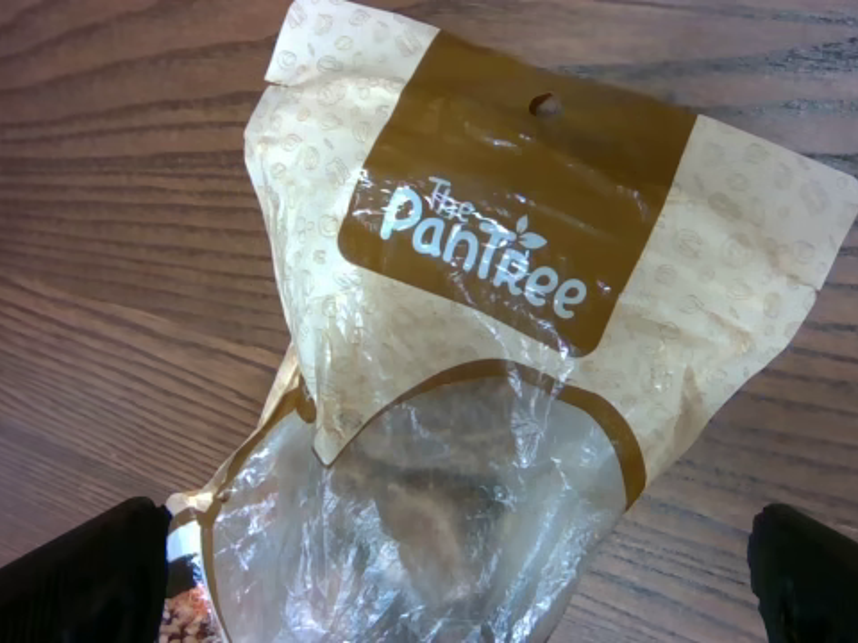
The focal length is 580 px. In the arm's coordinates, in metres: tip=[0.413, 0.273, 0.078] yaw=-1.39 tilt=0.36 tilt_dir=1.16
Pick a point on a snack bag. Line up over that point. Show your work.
Snack bag: at (556, 247)
Spot straight below the gripper: (542, 405)
Gap right in the picture ≈ 0.002 m
Gap up in the picture ≈ 0.041 m
Picture right, in the arm's axes = (cos(yaw), sin(yaw)) = (cos(-1.39), sin(-1.39)) = (0.180, -0.984)
Picture up, in the arm's axes = (-sin(yaw), cos(yaw)) = (0.984, 0.180)
Move = gap right · picture right + gap up · picture up = 0.002 · (0.180, -0.984) + 0.041 · (0.984, 0.180) = (0.041, 0.005) m
Goal = tip + move = (0.413, 0.273) + (0.041, 0.005) = (0.454, 0.278) m
Distance to move = √(0.041² + 0.005²) = 0.041 m
Lined up already (within 0.02 m)? 0.041 ≥ 0.02, so no
